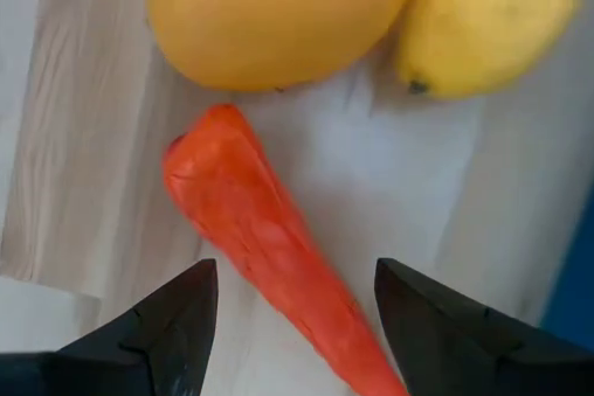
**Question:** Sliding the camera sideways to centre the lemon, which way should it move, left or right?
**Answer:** Right.

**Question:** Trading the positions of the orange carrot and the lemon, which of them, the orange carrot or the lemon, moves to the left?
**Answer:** The lemon.

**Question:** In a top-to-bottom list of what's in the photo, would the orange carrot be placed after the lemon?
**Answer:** Yes.

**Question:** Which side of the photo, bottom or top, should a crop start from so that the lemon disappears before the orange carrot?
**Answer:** Top.

